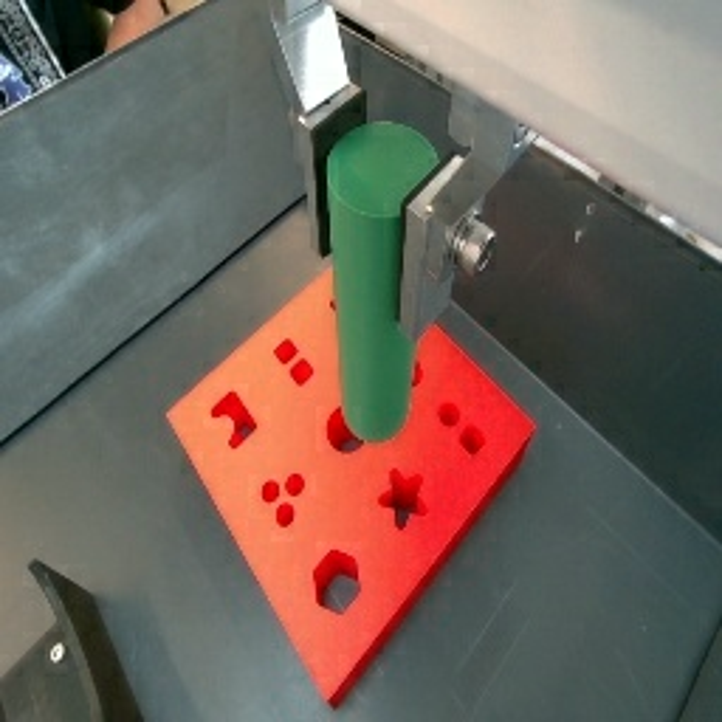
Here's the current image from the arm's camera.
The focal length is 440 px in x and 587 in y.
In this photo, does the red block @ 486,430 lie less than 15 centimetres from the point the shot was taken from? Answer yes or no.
no

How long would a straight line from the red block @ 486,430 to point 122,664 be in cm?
roughly 32.9 centimetres

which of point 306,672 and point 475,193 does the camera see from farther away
point 306,672

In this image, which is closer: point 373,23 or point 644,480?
point 373,23

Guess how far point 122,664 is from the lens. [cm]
roughly 35.2 centimetres

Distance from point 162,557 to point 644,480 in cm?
roughly 43.4 centimetres

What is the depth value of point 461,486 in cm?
roughly 34.8 centimetres

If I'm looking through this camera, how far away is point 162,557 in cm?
roughly 38.9 centimetres

